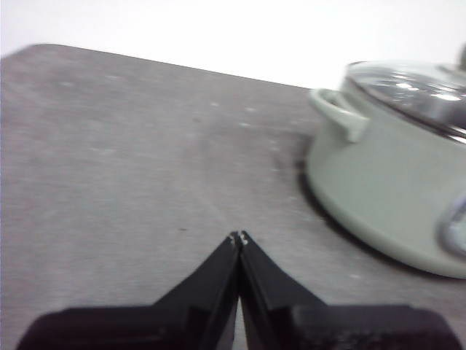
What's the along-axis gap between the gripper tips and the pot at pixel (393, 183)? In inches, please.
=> Still 5.8 in.
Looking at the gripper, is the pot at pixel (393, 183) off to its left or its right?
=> I'm going with right.
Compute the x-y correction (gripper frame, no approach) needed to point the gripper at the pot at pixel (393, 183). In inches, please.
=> It's 5.2 in to the right and 1.3 in down.
